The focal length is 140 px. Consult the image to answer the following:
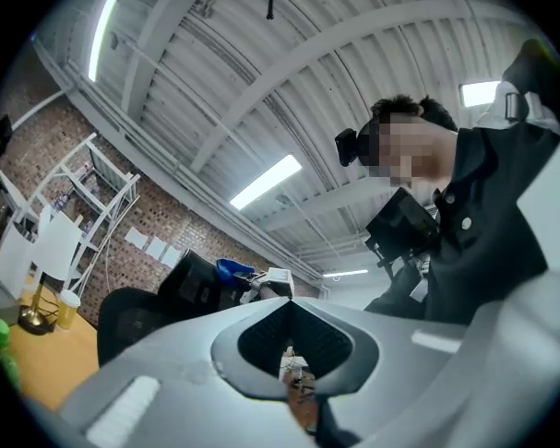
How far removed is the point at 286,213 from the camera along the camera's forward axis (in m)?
2.496

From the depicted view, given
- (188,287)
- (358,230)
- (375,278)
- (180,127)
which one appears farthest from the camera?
(375,278)

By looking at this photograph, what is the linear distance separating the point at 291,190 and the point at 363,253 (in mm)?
2069

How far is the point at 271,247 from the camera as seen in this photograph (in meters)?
3.018

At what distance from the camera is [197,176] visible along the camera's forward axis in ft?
7.495

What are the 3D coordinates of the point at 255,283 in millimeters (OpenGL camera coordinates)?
(-64, -152, -337)

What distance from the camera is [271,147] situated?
1725mm

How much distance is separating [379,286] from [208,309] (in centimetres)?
405.3

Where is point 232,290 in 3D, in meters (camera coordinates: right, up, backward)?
(-0.150, -0.208, -0.399)

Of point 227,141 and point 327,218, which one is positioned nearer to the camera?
point 227,141

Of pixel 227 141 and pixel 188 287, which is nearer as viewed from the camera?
pixel 188 287

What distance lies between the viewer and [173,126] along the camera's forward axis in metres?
1.616

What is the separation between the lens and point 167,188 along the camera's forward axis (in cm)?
195.4

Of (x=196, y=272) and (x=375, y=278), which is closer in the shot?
(x=196, y=272)

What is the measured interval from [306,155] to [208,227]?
2043 millimetres

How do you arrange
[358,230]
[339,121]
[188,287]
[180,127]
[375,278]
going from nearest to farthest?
[188,287] < [339,121] < [180,127] < [358,230] < [375,278]

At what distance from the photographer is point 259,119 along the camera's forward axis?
147.1cm

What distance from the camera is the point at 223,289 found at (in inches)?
15.09

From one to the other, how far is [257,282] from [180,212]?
94.80 inches

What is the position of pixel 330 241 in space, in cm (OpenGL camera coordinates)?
(109.9, -39.2, -289.6)

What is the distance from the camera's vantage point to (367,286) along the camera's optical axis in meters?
3.172

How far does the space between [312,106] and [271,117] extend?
0.488 meters

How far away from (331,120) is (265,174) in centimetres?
98.7
